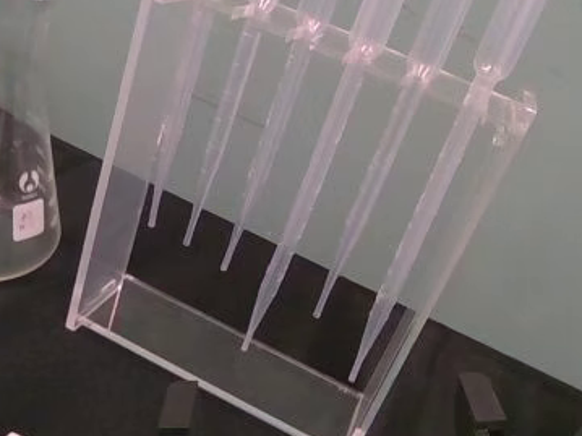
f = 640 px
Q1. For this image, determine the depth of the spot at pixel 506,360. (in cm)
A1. 42.2 cm

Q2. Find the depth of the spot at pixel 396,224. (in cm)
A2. 66.4 cm

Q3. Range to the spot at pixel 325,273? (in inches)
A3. 17.2 in

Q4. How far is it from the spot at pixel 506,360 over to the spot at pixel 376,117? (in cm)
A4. 29.0 cm

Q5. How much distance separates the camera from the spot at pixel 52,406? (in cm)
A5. 28.1 cm

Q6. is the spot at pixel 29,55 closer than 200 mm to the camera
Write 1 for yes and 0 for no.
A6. 0

